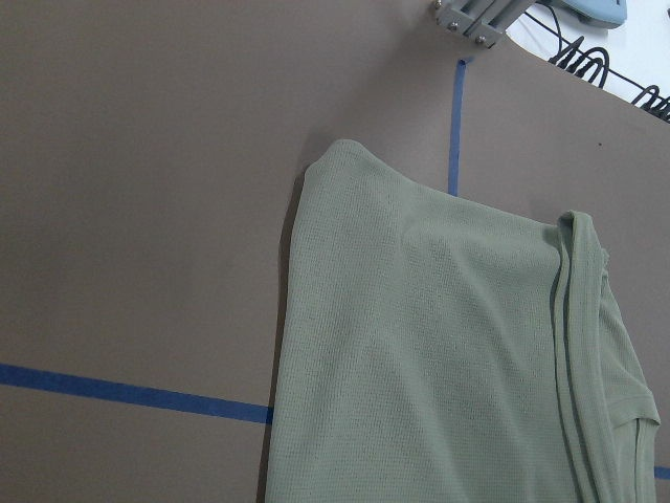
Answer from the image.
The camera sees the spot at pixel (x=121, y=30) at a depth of 0.339 m.
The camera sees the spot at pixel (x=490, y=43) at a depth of 0.485 m.
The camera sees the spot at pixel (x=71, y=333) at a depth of 0.273 m.
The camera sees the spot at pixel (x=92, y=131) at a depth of 0.310 m.
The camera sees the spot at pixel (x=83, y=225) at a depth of 0.292 m.
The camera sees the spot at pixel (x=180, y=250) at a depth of 0.311 m.
